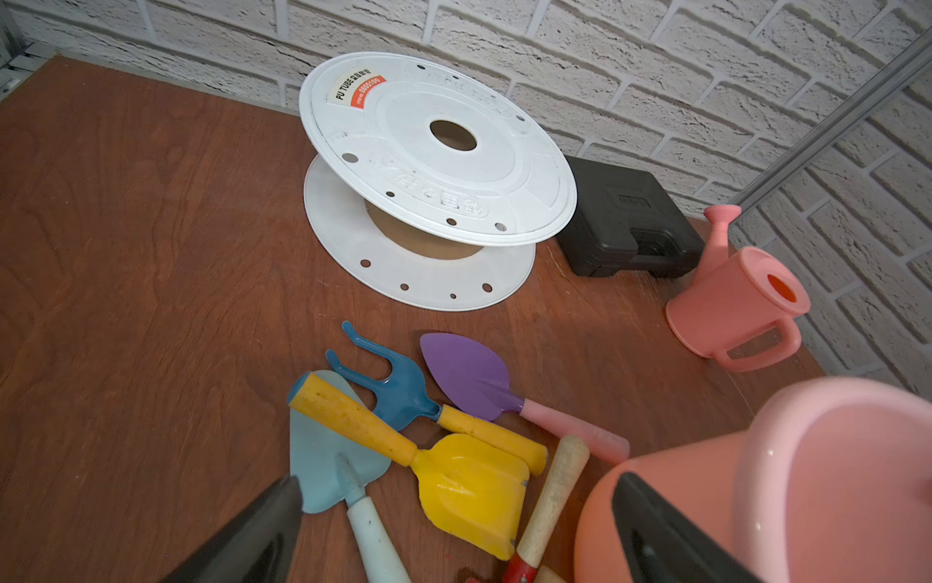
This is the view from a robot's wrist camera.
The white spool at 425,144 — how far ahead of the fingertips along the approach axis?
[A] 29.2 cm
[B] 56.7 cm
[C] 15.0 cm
A
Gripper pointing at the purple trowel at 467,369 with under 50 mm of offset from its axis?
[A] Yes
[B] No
B
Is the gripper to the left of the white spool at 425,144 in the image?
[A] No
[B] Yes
A
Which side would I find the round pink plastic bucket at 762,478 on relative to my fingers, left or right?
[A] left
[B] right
B
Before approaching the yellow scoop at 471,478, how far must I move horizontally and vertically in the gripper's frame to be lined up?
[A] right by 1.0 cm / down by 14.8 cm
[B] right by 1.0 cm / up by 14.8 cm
A
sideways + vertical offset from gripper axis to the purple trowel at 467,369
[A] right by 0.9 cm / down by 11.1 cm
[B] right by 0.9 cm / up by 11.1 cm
A
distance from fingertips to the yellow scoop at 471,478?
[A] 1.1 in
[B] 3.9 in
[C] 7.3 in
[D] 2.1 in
C
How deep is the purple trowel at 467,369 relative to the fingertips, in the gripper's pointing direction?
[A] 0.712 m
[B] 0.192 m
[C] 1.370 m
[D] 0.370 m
B
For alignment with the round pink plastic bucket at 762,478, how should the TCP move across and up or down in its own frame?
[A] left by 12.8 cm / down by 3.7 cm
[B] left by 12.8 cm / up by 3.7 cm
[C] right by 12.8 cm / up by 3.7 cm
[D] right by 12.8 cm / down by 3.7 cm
D
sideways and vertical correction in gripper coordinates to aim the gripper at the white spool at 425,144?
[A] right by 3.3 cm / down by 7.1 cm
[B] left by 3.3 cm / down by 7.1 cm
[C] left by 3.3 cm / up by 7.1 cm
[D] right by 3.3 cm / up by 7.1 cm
C
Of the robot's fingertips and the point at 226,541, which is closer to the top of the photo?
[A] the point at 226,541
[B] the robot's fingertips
B
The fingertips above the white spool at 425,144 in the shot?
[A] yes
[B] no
B
